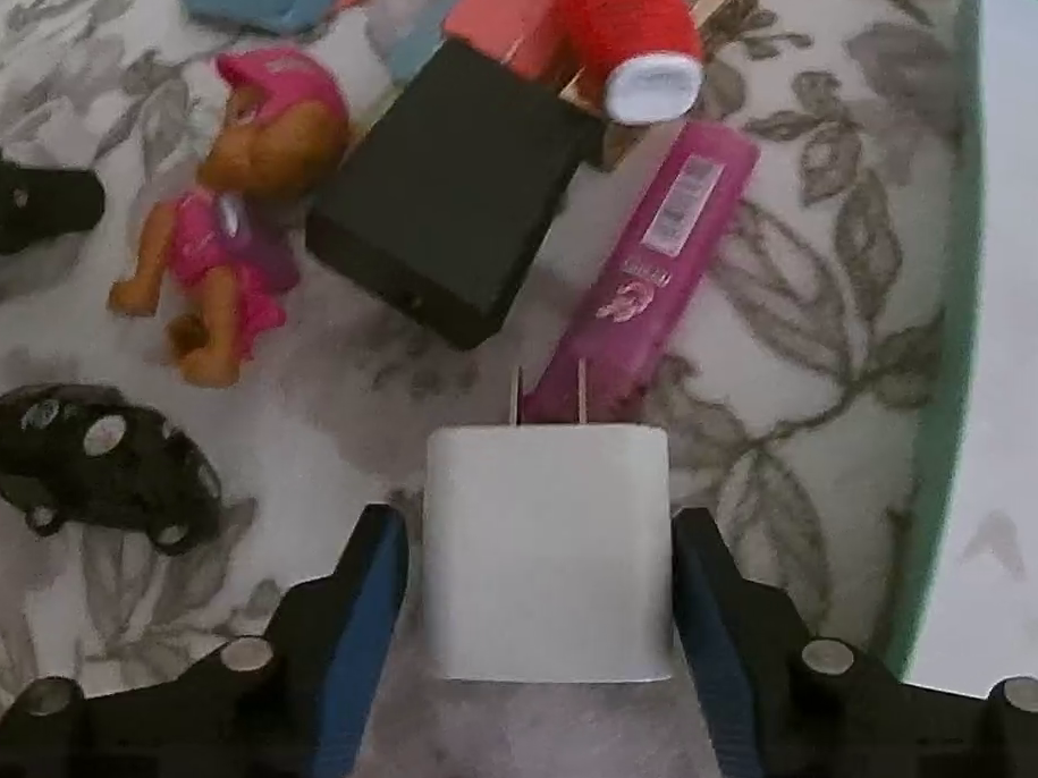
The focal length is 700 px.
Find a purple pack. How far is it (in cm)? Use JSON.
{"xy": [665, 253], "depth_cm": 14.2}
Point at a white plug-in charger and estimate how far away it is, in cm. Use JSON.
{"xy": [551, 550], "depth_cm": 10.4}
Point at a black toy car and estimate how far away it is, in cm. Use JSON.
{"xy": [92, 465], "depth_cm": 11.6}
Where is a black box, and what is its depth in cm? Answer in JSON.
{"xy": [449, 208], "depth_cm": 12.7}
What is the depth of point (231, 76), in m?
0.151
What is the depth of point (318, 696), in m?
0.071
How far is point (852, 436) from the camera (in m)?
0.132
